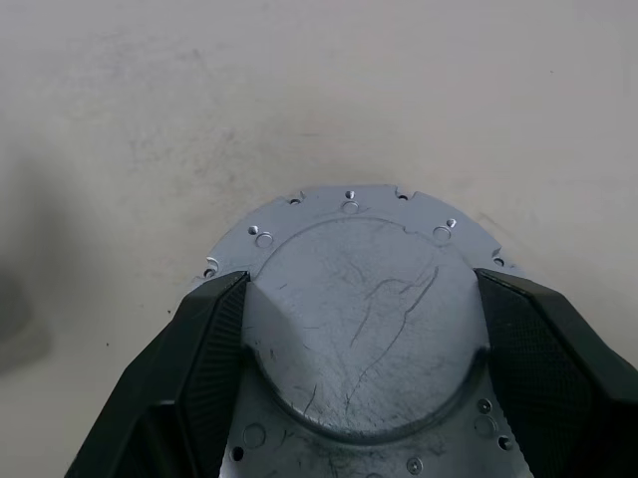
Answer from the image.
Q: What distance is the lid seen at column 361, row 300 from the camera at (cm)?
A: 9.4cm
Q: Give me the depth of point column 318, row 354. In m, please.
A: 0.087m
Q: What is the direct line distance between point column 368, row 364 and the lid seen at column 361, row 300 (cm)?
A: 1.5cm
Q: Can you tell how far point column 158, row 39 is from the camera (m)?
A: 0.203m
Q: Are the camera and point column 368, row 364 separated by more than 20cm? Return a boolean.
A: false
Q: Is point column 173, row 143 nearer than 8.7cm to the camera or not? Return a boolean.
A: false
